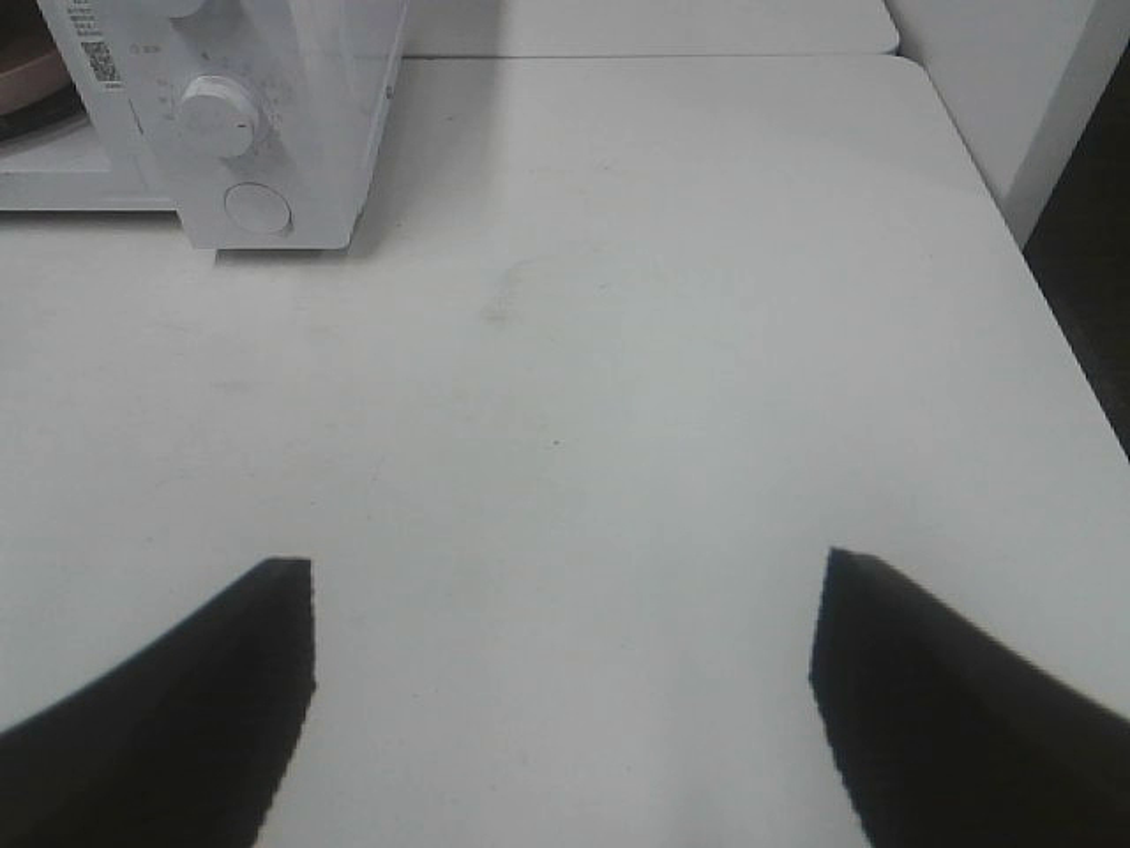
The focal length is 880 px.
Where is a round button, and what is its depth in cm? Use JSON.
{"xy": [256, 207], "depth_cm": 49.2}
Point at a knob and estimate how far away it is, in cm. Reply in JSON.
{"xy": [218, 113], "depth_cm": 43.1}
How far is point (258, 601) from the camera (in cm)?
10.0
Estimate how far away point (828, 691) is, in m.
0.12
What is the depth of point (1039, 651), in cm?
37.2
